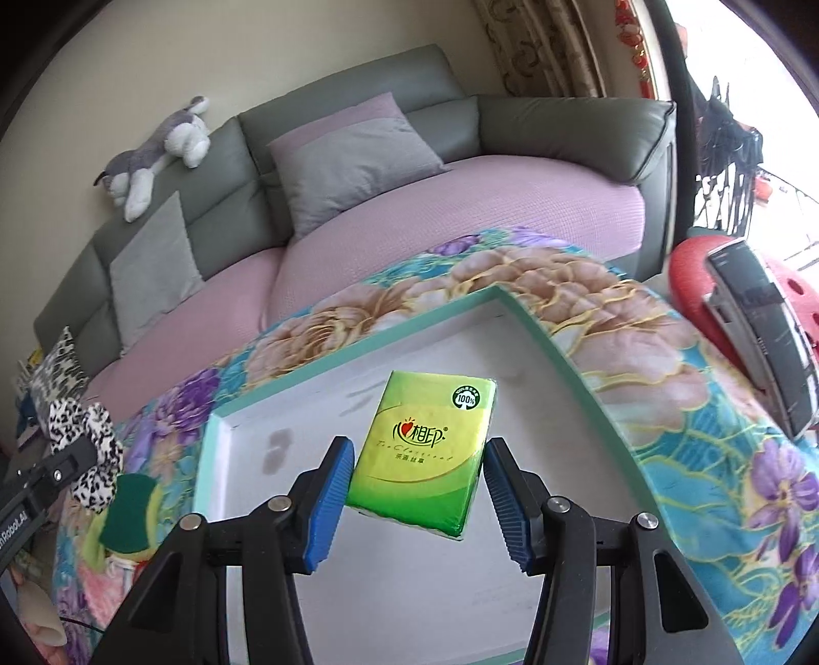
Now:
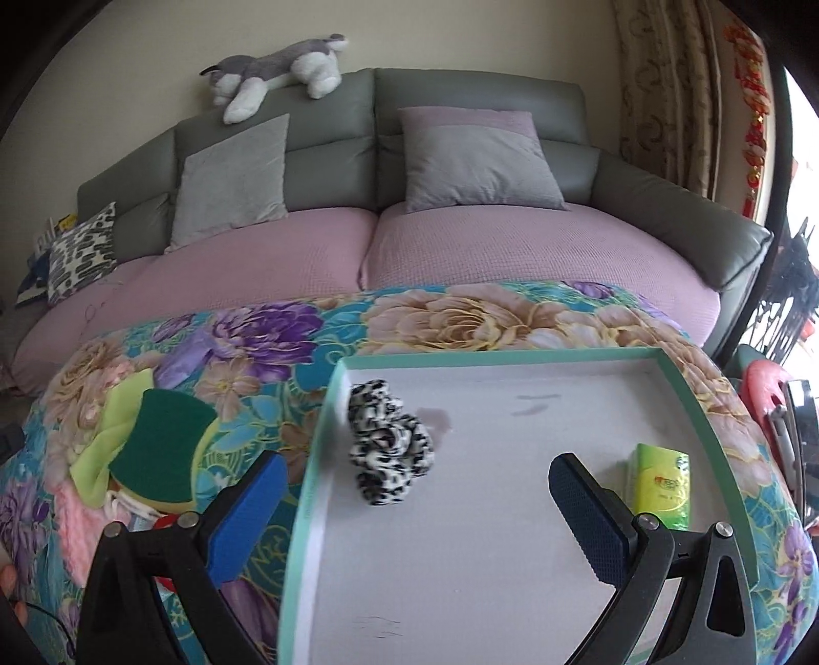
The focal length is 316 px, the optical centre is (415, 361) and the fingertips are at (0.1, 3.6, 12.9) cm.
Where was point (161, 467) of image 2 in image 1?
[129, 531]
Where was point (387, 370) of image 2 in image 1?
[246, 408]
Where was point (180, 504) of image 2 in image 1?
[144, 552]
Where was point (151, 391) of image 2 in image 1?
[119, 479]
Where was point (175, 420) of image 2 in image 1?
[131, 495]
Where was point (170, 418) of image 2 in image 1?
[128, 494]
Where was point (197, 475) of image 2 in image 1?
[156, 530]
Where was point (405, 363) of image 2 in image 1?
[256, 398]
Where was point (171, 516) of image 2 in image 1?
[142, 562]
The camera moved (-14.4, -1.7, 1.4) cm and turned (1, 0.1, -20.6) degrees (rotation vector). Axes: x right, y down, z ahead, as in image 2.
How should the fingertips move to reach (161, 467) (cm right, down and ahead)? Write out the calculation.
Same point in image 1: (129, 531)
Lens distortion: too large to triangulate
Estimated depth ≈ 16.0 cm
Right of the camera ≈ -18.0 cm
Down from the camera ≈ 7.6 cm
From the fingertips = (right, down, depth) − fingertips = (-18.0, 7.6, 16.0) − (0.1, 3.6, 12.9) = (-18.1, 4.0, 3.1) cm
Would the fingertips close on that exact spot? no
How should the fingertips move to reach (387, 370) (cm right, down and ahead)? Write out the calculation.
Same point in image 1: (246, 408)
Lens distortion: too large to triangulate
Estimated depth ≈ 24.9 cm
Right of the camera = (x − centre x) × depth ÷ focal length = (387 − 415) × 24.9 ÷ 316 = -2.2 cm
Down from the camera = (y − centre y) × depth ÷ focal length = (370 − 361) × 24.9 ÷ 316 = 0.7 cm
From the fingertips = (right, down, depth) − fingertips = (-2.2, 0.7, 24.9) − (0.1, 3.6, 12.9) = (-2.3, -2.9, 12.0) cm
Would the fingertips close on that exact spot? no
